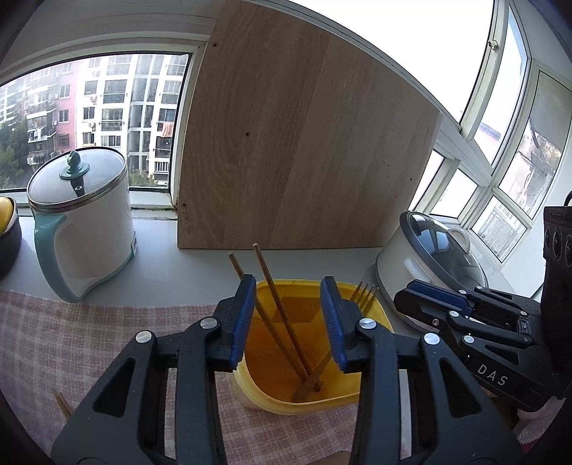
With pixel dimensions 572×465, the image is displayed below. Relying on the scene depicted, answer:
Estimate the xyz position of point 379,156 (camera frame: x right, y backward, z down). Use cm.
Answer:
(18.8, -40.6, -14.2)

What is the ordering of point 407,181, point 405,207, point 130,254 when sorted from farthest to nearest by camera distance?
1. point 405,207
2. point 407,181
3. point 130,254

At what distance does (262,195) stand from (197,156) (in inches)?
4.94

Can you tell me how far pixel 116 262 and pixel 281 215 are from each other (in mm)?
291

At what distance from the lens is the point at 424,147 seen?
44.5cm

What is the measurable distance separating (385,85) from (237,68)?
271 millimetres

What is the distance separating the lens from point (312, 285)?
0.663 feet

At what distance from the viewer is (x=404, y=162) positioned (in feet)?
1.455

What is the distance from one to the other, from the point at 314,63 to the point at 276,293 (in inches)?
12.63

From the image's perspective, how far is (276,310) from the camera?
21.2 cm

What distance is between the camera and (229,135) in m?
0.288

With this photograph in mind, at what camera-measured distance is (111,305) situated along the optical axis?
0.722 ft

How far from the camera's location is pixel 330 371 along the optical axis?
0.229 metres

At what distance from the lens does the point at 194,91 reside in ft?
0.773

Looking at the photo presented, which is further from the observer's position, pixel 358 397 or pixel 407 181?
pixel 407 181

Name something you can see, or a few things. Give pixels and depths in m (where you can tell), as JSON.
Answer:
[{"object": "fork", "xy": [363, 291], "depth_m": 0.209}, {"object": "teal handle", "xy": [46, 245]}, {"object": "yellow plastic holder", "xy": [338, 388], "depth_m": 0.200}]

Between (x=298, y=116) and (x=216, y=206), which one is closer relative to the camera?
(x=298, y=116)

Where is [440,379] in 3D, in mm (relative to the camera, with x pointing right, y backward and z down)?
(47, -42, 47)
